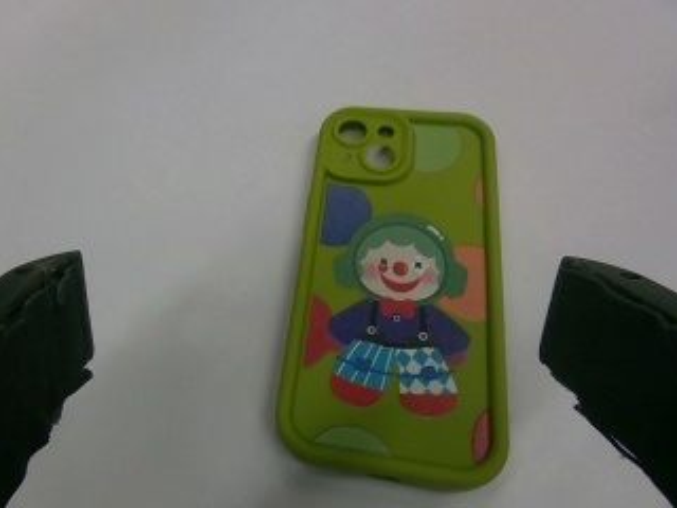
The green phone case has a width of 7 cm.
